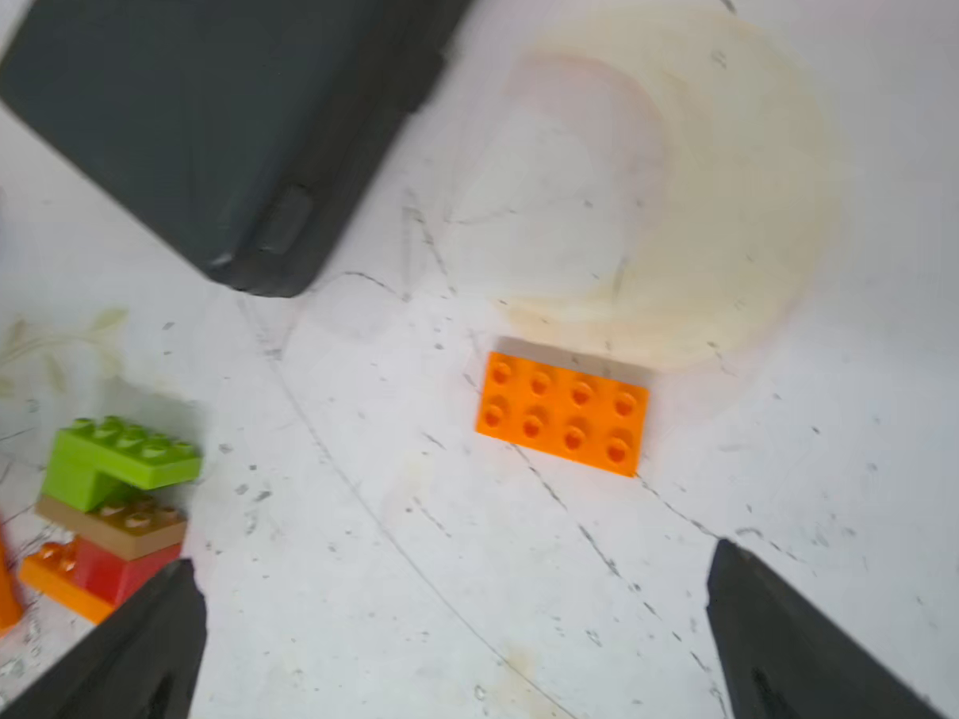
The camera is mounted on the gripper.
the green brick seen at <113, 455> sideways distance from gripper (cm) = left 15.7
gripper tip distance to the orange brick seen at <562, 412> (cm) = 12.1
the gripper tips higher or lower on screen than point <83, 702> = higher
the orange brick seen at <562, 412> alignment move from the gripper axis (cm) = right 4.2, down 4.8
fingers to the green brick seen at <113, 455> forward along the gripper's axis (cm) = 12.2
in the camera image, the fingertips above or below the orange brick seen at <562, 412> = below
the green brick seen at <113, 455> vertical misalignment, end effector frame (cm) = down 8.8
